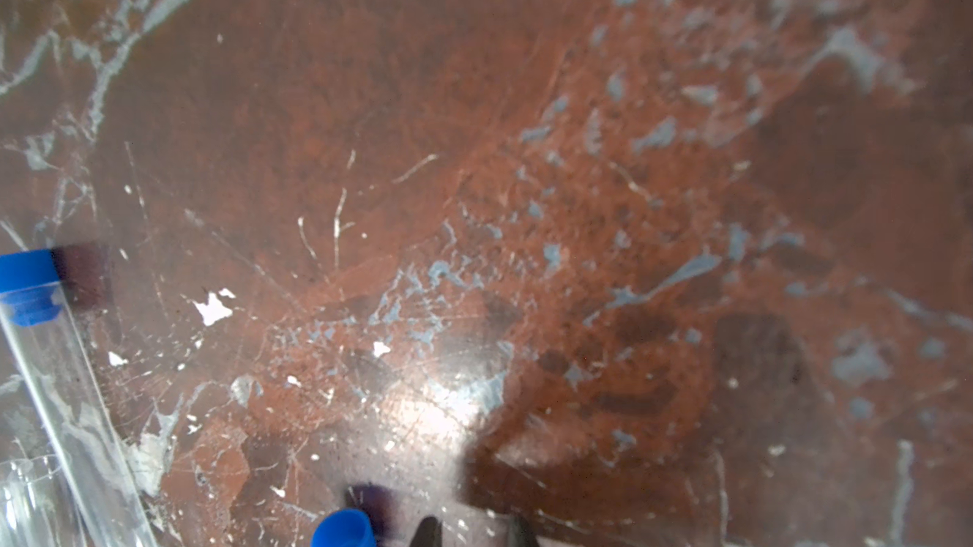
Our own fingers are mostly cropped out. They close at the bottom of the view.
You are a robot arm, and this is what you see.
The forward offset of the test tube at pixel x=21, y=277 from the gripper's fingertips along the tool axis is 0.047 meters.
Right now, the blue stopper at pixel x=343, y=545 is 0.036 meters from the gripper tips.
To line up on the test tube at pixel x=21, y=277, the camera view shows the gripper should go up.
